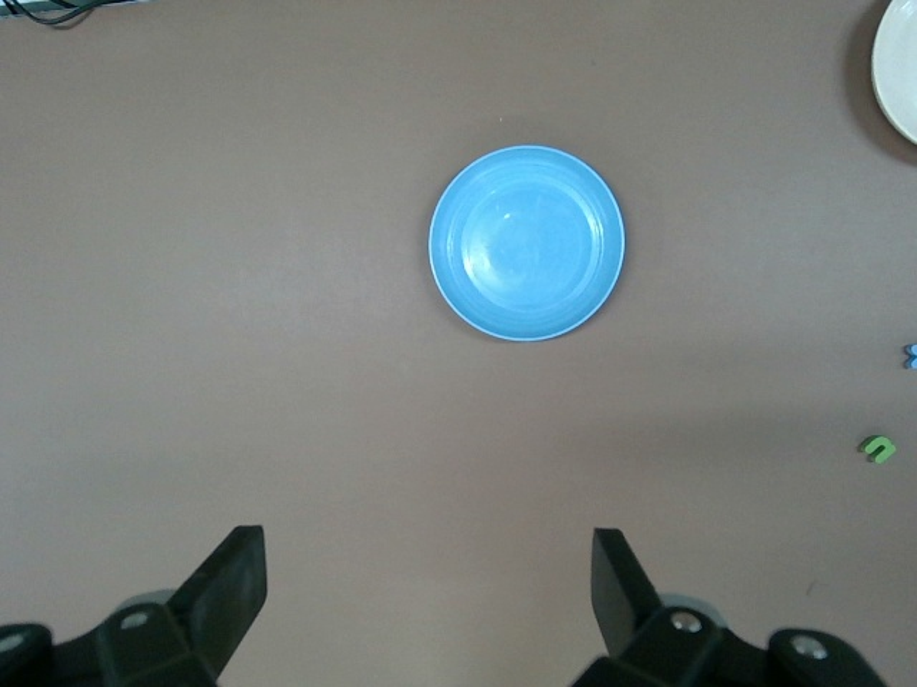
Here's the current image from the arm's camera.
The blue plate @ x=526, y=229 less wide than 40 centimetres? Yes.
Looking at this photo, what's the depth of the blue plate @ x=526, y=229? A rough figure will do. 59 centimetres.
